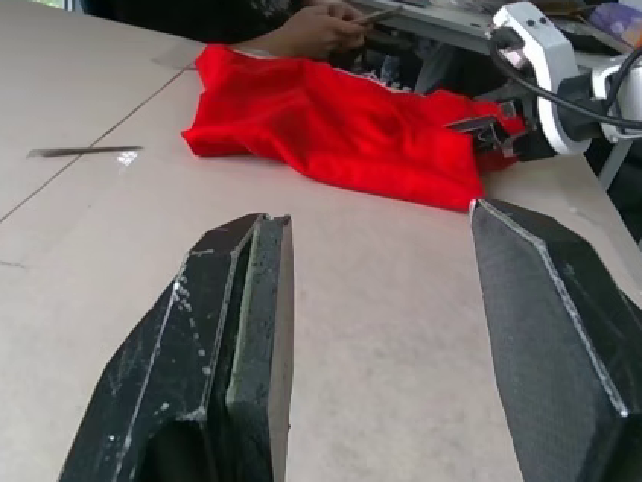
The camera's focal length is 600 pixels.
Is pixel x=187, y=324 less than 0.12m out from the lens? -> yes
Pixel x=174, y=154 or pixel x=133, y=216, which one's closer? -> pixel x=133, y=216
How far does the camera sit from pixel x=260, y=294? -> 0.072m
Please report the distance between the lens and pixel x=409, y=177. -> 0.402m
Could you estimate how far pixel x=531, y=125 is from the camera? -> 0.427m
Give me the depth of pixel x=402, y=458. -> 0.231m
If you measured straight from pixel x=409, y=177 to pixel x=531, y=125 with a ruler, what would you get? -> 0.104m
